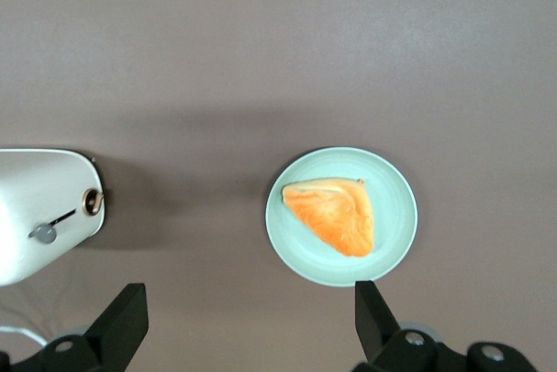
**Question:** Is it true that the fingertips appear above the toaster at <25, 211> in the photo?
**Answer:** no

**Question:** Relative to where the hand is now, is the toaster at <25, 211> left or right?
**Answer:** left

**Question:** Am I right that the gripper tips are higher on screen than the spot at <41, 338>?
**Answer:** yes

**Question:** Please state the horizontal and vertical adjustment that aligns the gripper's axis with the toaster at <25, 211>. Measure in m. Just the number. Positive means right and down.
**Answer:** (-0.270, 0.036)

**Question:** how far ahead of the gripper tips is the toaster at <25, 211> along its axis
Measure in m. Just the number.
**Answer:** 0.229

